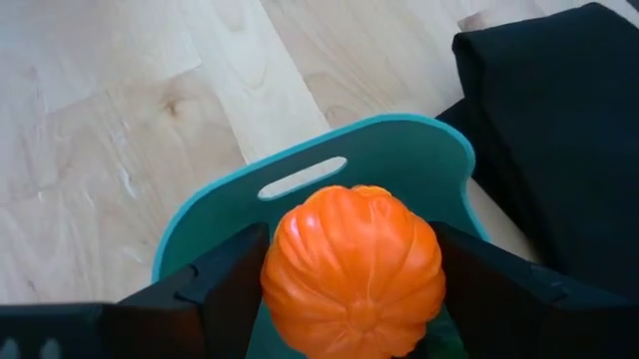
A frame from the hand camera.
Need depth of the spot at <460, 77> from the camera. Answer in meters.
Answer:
0.139 meters
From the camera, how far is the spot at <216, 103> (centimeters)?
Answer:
18.0 centimeters
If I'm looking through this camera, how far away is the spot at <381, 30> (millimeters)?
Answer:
187 millimeters
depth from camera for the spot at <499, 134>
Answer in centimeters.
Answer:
13.2 centimeters
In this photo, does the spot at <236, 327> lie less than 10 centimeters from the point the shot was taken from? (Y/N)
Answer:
Y
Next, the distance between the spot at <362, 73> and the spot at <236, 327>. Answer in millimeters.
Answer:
146 millimeters
